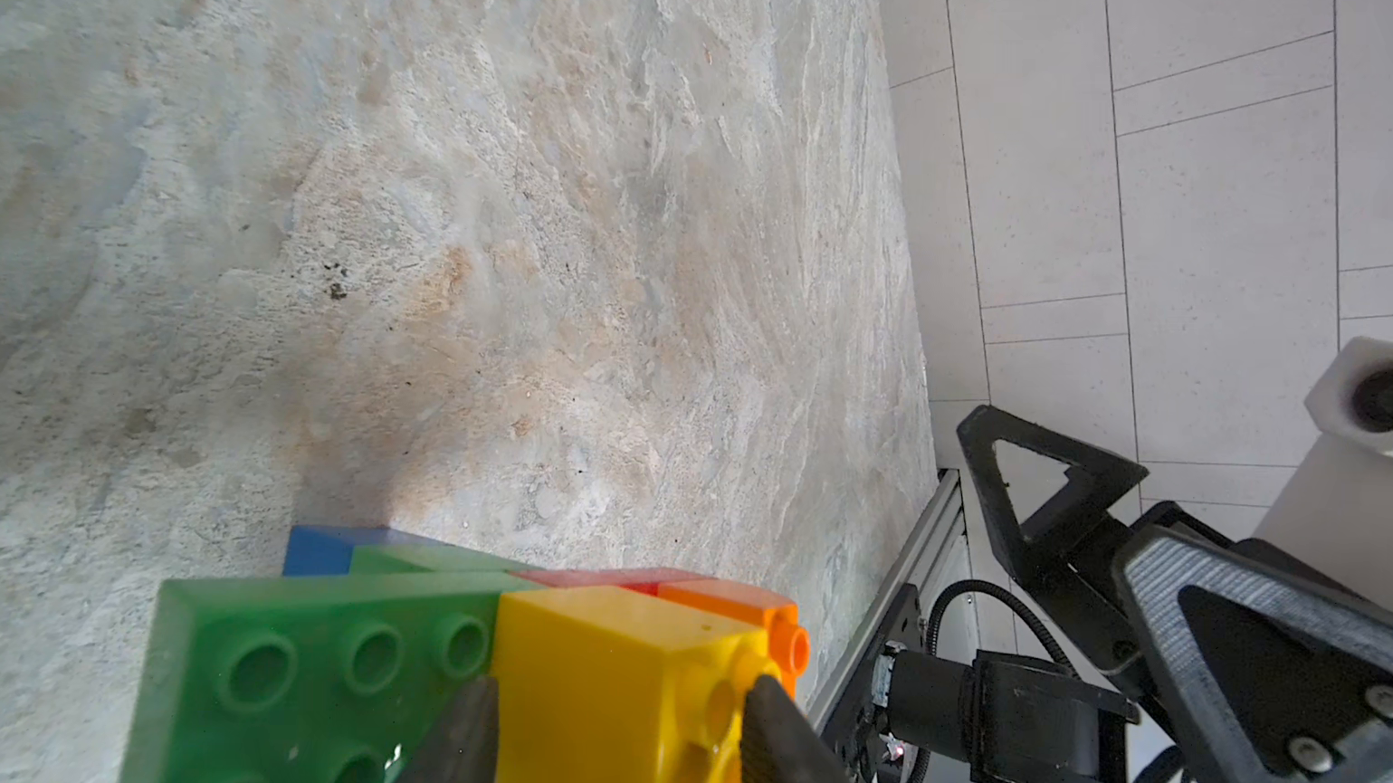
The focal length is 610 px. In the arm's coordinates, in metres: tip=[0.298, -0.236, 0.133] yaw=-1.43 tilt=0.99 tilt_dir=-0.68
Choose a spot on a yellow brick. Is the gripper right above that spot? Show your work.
Yellow brick: pixel (624, 675)
Spot straight below the gripper: (620, 698)
Gap right in the image ≈ -0.011 m
Gap up in the image ≈ 0.009 m
Image right, in the arm's axes = (cos(yaw), sin(yaw)) = (cos(-1.43), sin(-1.43)) = (0.140, -0.990)
Image up, in the arm's axes = (-sin(yaw), cos(yaw)) = (0.990, 0.140)
Move = gap right * image right + gap up * image up = -0.011 * (0.140, -0.990) + 0.009 * (0.990, 0.140) = (0.007, 0.012) m
Target = tip + move = (0.298, -0.236) + (0.007, 0.012) = (0.305, -0.224) m
Distance to move = sqrt(0.007^2 + 0.012^2) = 0.014 m
Lined up (within 0.02 m)? 0.014 < 0.02, so yes
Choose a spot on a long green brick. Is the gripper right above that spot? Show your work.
Long green brick: pixel (299, 679)
Spot straight below the gripper: (620, 698)
Gap right in the image ≈ -0.040 m
Gap up in the image ≈ 0.009 m
Image right, in the arm's axes = (cos(yaw), sin(yaw)) = (cos(-1.43), sin(-1.43)) = (0.140, -0.990)
Image up, in the arm's axes = (-sin(yaw), cos(yaw)) = (0.990, 0.140)
Move = gap right * image right + gap up * image up = -0.040 * (0.140, -0.990) + 0.009 * (0.990, 0.140) = (0.003, 0.041) m
Target = tip + move = (0.298, -0.236) + (0.003, 0.041) = (0.301, -0.195) m
Distance to move = sqrt(0.003^2 + 0.041^2) = 0.041 m
Lined up (within 0.02 m)? 0.041 >= 0.02, so no
